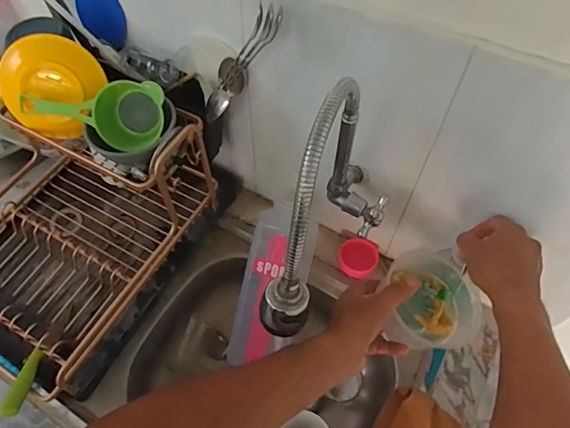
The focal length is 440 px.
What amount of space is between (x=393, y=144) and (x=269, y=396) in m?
0.323

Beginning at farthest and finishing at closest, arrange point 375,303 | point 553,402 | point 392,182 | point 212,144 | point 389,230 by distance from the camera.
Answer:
1. point 389,230
2. point 212,144
3. point 392,182
4. point 375,303
5. point 553,402

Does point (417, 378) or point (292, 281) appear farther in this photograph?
point (417, 378)

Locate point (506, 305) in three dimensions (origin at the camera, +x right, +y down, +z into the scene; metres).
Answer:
(0.206, 0.085, 0.418)

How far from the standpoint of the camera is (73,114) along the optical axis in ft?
1.854

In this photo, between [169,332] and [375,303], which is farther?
[169,332]

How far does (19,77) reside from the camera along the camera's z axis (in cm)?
54.3

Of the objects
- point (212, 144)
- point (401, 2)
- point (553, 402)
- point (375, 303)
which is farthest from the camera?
point (212, 144)

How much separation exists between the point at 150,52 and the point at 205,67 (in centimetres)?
9.8

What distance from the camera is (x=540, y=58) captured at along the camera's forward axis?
39.6 cm

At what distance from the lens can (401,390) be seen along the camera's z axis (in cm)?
61.4

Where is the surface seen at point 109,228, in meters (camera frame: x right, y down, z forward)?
(-0.300, 0.025, 0.729)

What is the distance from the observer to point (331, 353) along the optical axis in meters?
0.455

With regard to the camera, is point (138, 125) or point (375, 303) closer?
point (375, 303)

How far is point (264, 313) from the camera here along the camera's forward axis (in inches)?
17.66

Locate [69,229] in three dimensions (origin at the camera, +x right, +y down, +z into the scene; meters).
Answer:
(-0.370, 0.026, 0.729)

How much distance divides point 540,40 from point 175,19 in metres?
0.417

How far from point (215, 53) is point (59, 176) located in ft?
1.314

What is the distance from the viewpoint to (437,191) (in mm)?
567

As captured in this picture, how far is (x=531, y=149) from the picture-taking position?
18.72 inches

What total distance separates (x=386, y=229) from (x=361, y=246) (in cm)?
4.9

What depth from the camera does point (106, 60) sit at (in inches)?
24.56
